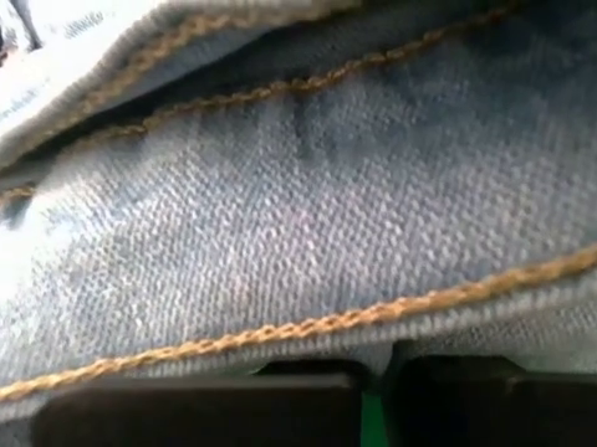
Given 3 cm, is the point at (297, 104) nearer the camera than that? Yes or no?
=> No.
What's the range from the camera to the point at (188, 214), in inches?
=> 2.5 in.
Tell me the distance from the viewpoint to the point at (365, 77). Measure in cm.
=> 6.5 cm.
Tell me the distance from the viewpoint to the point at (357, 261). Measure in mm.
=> 56 mm.
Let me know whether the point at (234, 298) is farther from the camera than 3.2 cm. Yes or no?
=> Yes.
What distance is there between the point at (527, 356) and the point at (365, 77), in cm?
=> 5.0 cm.
